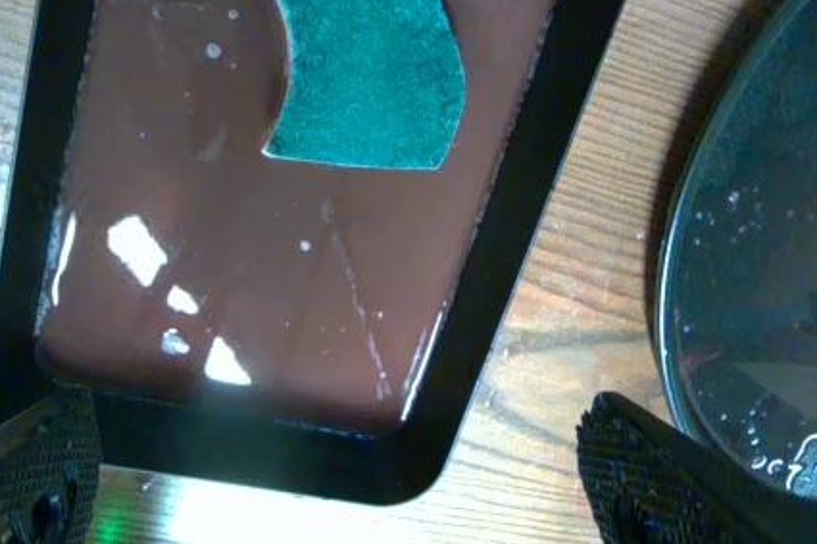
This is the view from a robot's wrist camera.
<question>How should the gripper move laterally to back off from the black tray near (508, 241): to the right or to the left?</question>
<answer>Left</answer>
<question>Is the green sponge near (366, 29) situated within 0.08 m of the tips of the gripper's fingers, straight-line? Write 1 for yes and 0 for no.</question>
<answer>0</answer>
<question>The black tray near (508, 241) doesn't move. Which way, right or left, does the brown tray near (260, 279) need to travel in the image to reach it?</question>
<answer>Right</answer>
<question>Tell me whether the green sponge near (366, 29) needs to go down or up in the image to reach the black tray near (508, 241).</question>
<answer>Down</answer>
<question>vertically in the picture, does the green sponge near (366, 29) go down or up to reach the brown tray near (260, 279)?</question>
<answer>Down</answer>
